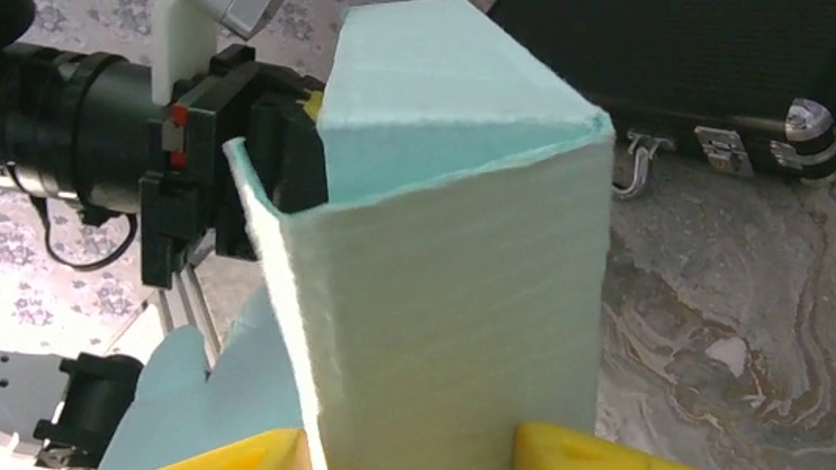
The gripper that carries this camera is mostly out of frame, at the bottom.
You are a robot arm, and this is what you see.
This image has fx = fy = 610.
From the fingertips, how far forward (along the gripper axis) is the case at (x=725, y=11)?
It's 31.4 cm.
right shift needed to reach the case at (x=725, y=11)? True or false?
True.
